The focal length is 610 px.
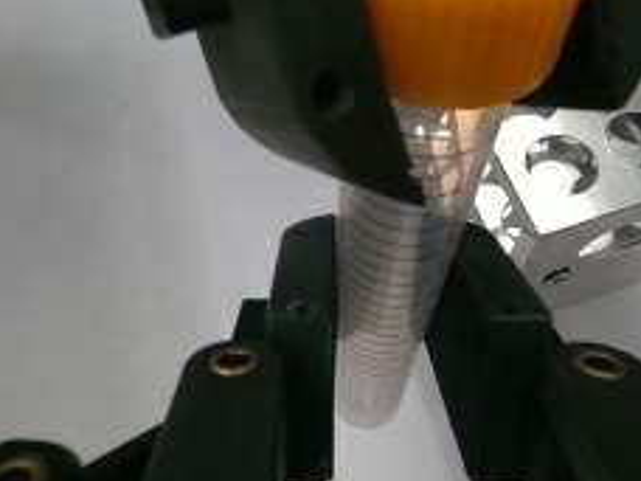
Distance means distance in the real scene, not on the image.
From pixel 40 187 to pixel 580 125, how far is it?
20.8 cm

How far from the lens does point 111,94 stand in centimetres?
27.4

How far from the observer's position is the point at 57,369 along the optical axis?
0.219 meters

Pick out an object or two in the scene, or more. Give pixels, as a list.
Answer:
- clear graduated tube [395,291]

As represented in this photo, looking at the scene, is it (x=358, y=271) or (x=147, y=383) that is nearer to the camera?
(x=358, y=271)

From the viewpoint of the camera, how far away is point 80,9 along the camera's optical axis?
300 mm

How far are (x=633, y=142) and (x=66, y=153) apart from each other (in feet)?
0.713

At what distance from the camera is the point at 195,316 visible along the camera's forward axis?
22.5 centimetres

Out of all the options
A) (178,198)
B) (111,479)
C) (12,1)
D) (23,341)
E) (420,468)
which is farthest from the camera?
(12,1)

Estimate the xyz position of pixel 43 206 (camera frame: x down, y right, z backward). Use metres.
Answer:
(-0.014, -0.114, -0.250)

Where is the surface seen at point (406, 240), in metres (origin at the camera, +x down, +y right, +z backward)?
(0.000, 0.010, -0.072)

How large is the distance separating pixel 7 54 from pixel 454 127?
0.294 meters

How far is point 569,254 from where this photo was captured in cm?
17.0

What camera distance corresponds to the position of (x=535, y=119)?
165 mm

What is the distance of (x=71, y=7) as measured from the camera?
300 millimetres

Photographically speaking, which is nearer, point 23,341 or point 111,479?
point 111,479

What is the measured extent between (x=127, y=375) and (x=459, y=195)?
0.178m

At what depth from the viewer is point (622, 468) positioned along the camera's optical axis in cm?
5.3
